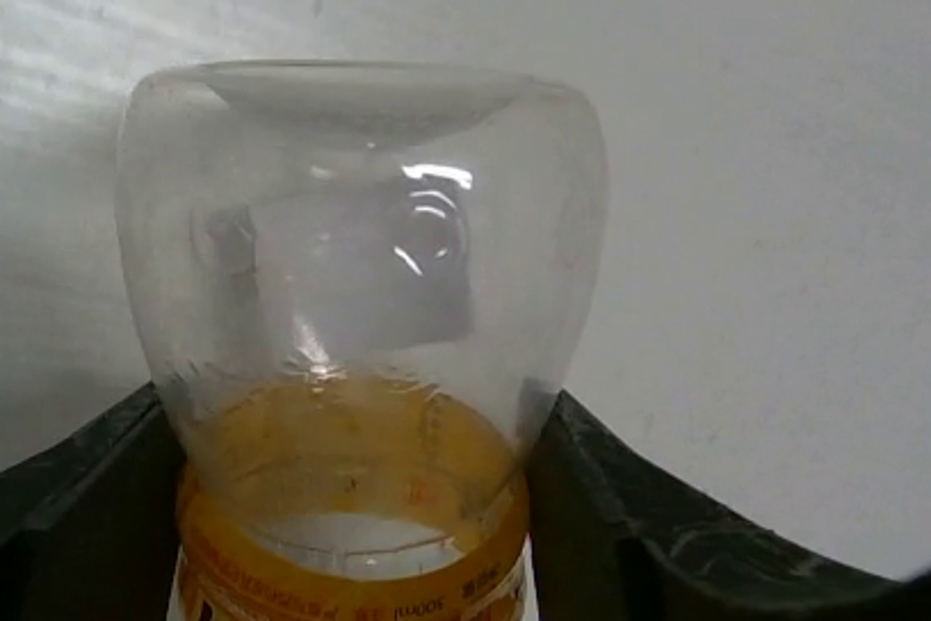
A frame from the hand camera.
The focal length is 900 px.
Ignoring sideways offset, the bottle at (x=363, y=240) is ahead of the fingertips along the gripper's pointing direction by 4.9 cm.
